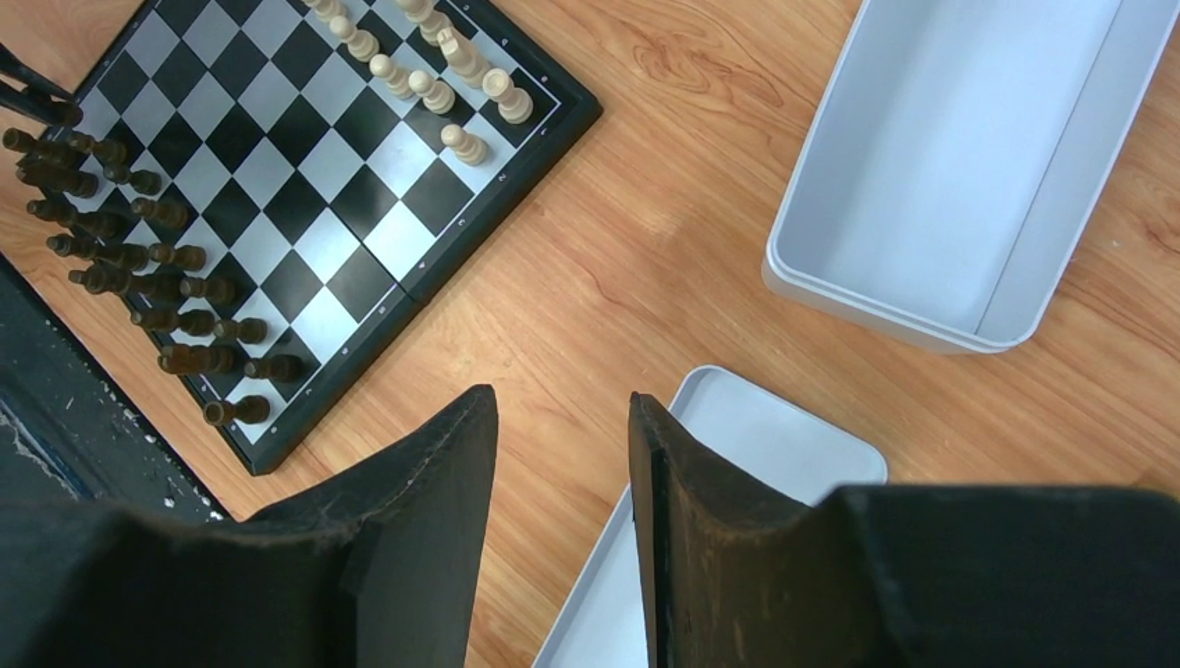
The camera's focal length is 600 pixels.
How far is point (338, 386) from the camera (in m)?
0.331
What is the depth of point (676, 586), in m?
0.073
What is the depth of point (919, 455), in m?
0.271
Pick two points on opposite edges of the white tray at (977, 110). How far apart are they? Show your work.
Real span: about 10.1 cm
Opposite edges: (830, 84), (1097, 196)
Span in the image = sqrt((1097 - 830)^2 + (196 - 84)^2) = 290 px
